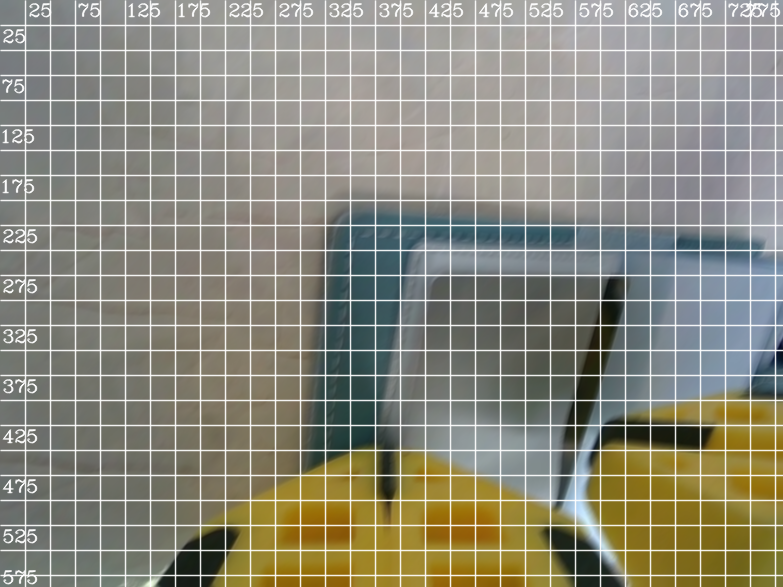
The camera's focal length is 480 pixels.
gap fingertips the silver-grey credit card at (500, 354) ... 3 cm
